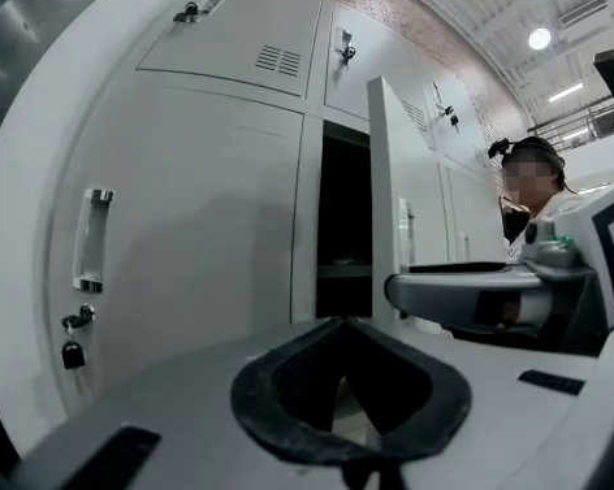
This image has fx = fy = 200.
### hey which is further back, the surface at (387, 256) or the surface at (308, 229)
the surface at (308, 229)

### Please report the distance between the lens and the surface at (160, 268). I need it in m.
0.183 metres

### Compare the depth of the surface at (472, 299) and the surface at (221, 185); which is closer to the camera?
the surface at (472, 299)

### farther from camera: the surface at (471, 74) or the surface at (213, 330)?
the surface at (471, 74)

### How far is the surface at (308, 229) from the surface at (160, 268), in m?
0.165 metres

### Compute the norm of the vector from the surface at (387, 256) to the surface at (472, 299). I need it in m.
0.070 metres

